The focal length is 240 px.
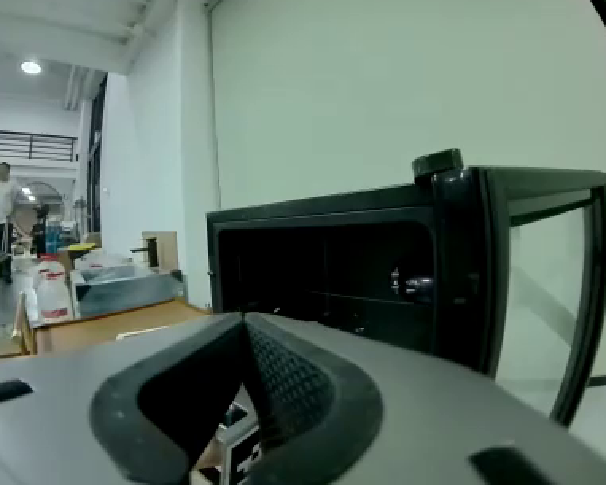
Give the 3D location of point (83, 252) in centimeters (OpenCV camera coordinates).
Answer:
(-258.4, 22.5, 214.2)

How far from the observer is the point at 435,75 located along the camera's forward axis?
0.620 m

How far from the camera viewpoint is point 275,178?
1.028 meters

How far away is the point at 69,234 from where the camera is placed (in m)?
3.640

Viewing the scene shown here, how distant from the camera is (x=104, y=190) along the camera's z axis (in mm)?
2228

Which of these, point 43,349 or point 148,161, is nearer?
point 43,349

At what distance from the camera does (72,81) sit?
3.076m

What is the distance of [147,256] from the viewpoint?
123.8cm

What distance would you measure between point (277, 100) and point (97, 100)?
5894 mm

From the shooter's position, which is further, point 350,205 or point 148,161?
point 148,161

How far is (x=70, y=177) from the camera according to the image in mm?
4016

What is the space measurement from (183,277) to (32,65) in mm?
6602

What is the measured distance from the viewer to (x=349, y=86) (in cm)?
77.6

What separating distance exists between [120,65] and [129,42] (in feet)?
0.871

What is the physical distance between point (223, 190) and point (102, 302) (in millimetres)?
832

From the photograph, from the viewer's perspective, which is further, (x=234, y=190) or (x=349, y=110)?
(x=234, y=190)

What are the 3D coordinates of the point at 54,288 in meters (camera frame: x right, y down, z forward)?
(-1.711, 0.425, 1.152)
